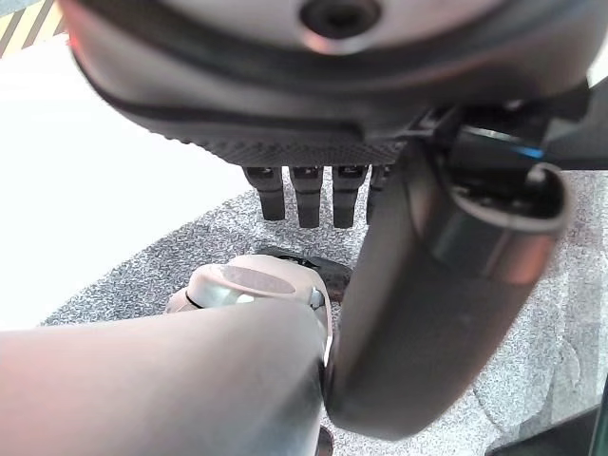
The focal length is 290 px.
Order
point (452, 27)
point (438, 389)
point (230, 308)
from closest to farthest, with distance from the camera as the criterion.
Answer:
1. point (452, 27)
2. point (438, 389)
3. point (230, 308)

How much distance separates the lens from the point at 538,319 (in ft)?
1.824

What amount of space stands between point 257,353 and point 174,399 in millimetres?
36

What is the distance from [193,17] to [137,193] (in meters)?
0.522

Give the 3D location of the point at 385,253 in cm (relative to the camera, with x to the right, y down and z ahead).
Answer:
(1.4, 0.3, 6.1)

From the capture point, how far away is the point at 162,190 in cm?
48.4

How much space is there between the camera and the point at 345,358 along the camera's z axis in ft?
0.257

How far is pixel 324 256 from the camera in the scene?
0.509 meters

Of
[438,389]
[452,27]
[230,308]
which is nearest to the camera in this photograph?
[452,27]

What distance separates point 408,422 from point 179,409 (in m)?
0.062

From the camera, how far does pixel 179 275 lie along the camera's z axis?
1.578 feet

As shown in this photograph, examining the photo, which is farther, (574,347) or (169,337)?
(574,347)

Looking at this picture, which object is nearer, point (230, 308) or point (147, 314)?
point (230, 308)

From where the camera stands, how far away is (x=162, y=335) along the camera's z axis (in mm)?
82

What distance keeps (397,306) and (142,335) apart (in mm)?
69

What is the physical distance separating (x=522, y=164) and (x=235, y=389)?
0.085 m

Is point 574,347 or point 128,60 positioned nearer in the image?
point 128,60

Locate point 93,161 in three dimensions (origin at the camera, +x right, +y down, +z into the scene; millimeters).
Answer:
(-372, -128, 475)

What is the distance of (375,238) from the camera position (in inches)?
2.59

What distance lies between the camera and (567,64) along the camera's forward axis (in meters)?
0.045

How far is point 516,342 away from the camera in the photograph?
0.546 m

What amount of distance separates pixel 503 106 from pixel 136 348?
9.5 centimetres

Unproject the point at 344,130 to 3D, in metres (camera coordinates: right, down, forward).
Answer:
(0.005, -0.023, 0.060)
